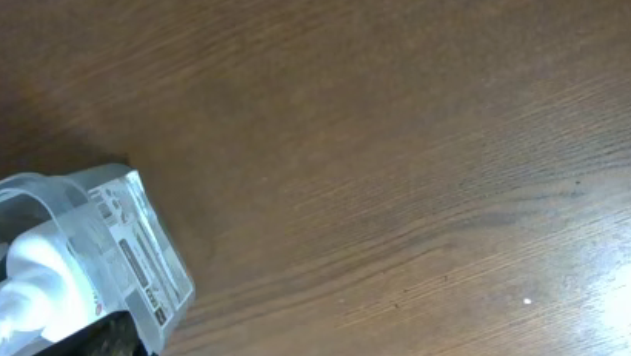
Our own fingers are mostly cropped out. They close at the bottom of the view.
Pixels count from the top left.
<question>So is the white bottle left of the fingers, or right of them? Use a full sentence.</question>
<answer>The side of the gripper that the white bottle is on is the left.</answer>
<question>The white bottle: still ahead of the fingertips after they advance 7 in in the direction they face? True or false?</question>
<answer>false</answer>
